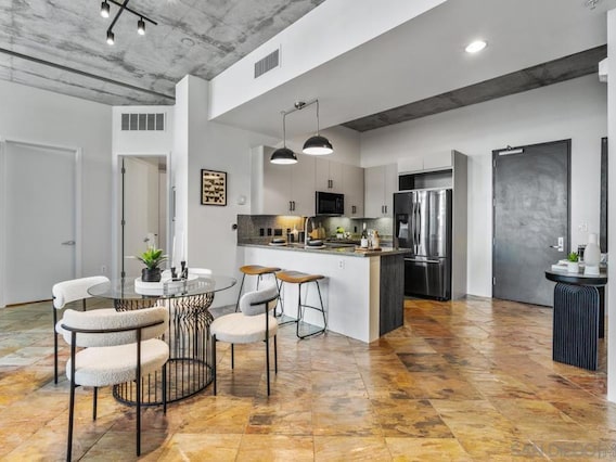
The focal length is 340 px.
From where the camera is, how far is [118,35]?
364cm

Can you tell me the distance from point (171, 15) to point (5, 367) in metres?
3.58

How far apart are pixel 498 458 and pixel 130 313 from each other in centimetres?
211

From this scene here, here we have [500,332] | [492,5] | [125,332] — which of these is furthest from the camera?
[500,332]

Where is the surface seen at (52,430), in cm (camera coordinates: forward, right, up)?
(196, -154, -120)

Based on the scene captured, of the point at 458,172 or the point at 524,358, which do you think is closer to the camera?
the point at 524,358

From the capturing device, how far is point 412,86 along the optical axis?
369 cm

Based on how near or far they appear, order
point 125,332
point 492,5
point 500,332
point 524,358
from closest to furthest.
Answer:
point 125,332
point 492,5
point 524,358
point 500,332

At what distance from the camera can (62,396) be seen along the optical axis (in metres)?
2.35

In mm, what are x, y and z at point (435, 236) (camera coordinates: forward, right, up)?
(5587, 2071, -97)

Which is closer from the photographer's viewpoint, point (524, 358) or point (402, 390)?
point (402, 390)

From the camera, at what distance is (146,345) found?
214 cm

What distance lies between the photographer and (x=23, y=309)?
4.63 m

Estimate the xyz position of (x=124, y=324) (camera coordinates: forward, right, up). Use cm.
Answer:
(175, -98, -50)

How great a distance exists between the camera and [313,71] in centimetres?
329

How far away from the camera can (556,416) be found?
7.33 feet

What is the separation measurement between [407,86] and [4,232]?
5784 millimetres

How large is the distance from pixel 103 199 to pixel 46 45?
2424mm

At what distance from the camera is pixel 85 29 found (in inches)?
139

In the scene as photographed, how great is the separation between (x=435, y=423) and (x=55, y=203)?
587 centimetres

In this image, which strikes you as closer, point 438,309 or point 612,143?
point 612,143

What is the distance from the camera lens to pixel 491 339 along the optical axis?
12.2 ft

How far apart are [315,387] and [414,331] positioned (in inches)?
72.3
